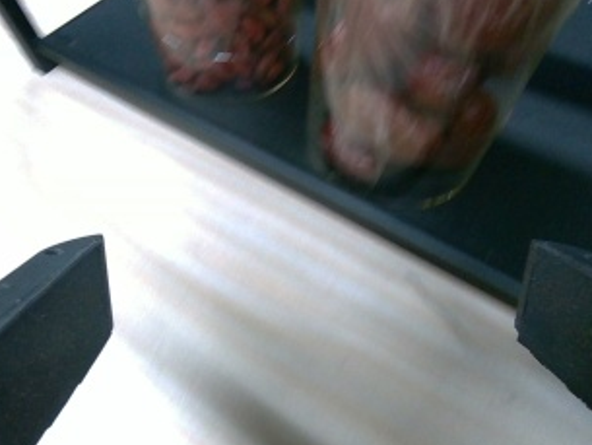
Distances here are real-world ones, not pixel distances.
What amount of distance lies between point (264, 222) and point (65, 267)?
9.8cm

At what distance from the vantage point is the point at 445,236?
0.489 feet

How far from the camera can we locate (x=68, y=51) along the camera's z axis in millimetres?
199

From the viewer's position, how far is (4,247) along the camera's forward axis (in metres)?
0.16

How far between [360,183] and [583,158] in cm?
9.1

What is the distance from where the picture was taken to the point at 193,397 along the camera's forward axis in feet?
0.43

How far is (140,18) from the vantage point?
0.21 metres

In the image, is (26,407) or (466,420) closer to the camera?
(26,407)

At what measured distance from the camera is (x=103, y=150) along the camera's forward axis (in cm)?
18.3

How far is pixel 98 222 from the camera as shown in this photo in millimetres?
163

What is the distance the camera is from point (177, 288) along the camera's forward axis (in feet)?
0.49

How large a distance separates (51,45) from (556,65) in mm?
240

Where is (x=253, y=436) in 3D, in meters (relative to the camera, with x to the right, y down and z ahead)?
(-0.013, 0.064, 0.125)

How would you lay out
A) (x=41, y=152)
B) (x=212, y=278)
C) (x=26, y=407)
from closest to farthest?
1. (x=26, y=407)
2. (x=212, y=278)
3. (x=41, y=152)

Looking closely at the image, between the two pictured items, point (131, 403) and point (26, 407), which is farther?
point (131, 403)

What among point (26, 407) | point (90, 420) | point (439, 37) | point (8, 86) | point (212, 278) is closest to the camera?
point (26, 407)

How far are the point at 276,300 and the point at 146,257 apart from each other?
2.04 inches

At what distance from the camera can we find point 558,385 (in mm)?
134

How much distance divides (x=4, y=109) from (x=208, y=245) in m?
0.13

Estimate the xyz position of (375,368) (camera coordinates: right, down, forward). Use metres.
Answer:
(0.025, 0.047, 0.136)

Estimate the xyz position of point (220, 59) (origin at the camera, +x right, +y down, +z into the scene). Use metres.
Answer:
(-0.030, -0.065, 0.166)

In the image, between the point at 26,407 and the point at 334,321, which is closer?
the point at 26,407

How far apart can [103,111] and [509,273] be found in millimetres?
183
